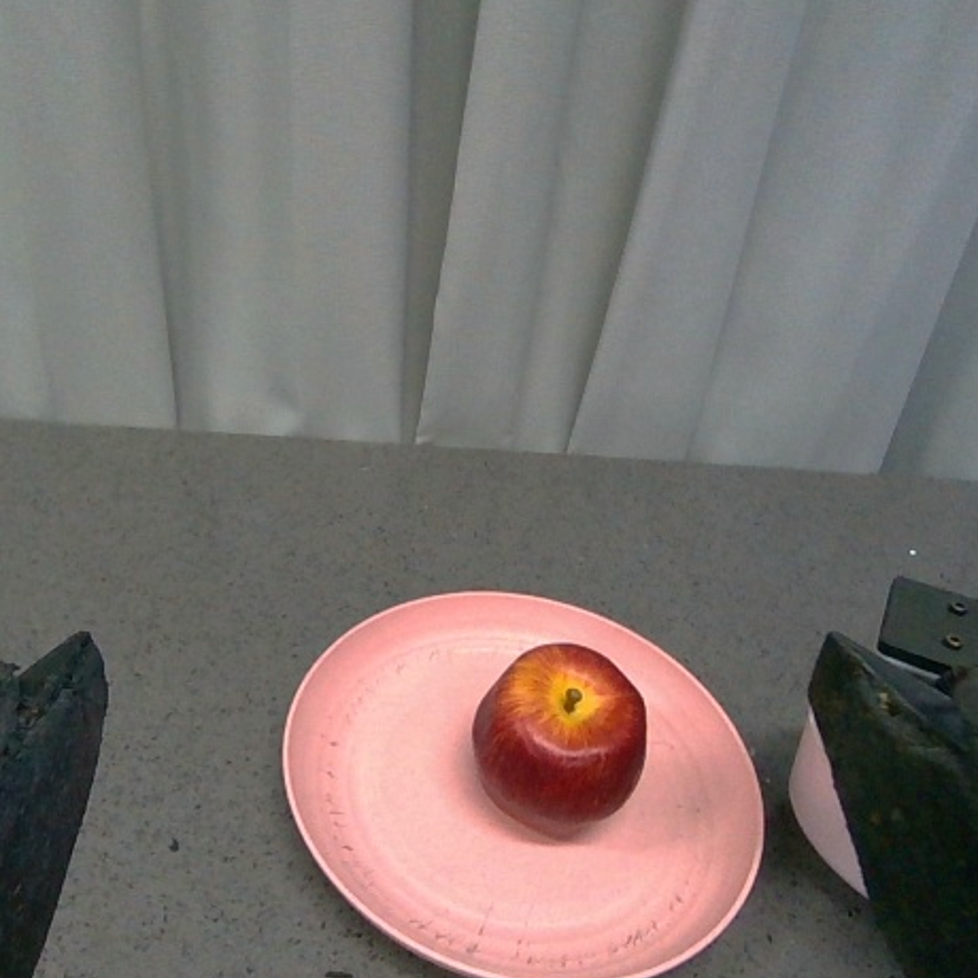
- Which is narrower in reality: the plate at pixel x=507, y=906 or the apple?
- the apple
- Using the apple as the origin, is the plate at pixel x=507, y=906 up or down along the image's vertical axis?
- down
